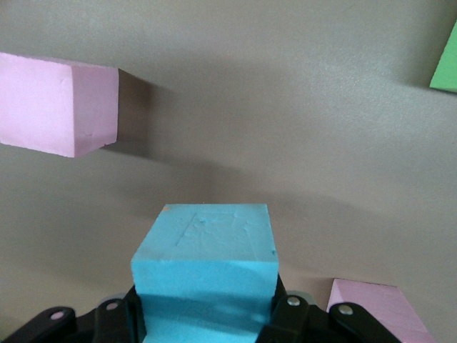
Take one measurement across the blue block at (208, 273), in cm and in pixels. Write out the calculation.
True size ≈ 5.8 cm
Edges: (132, 273), (277, 273)
Size in pixels = 277 - 132 = 145 px
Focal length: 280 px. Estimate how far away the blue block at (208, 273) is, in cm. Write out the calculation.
Distance from the camera = focal length * true size / size in pixels = 280 * 5.8 / 145 = 11.2 cm
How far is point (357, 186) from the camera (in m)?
0.229
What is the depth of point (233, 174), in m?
0.242
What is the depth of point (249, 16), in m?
0.201
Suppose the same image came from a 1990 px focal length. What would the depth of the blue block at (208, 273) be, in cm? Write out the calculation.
Distance from the camera = focal length * true size / size in pixels = 1990 * 5.8 / 145 = 79.6 cm
